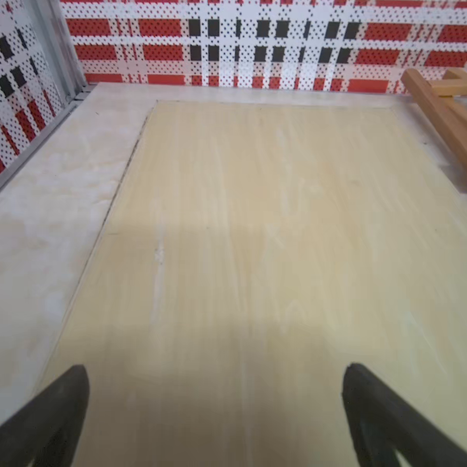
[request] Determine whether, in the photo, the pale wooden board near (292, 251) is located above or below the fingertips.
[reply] The pale wooden board near (292, 251) appears above the fingertips in the photo.
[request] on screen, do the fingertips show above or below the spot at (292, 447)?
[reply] The fingertips appear above the spot at (292, 447) in the photo.
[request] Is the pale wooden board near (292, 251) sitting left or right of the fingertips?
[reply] Right, I think.
